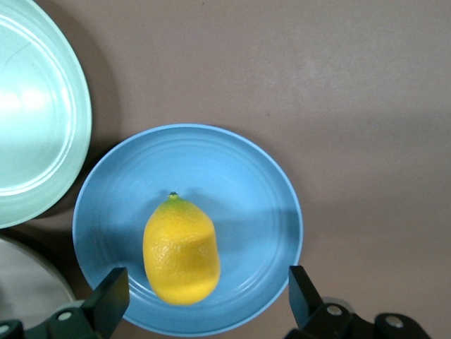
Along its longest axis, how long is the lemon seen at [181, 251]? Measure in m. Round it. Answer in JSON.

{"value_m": 0.09}

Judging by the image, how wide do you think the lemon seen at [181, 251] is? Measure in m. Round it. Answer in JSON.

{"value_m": 0.06}

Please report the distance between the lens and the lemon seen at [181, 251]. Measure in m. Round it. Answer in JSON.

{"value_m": 0.20}

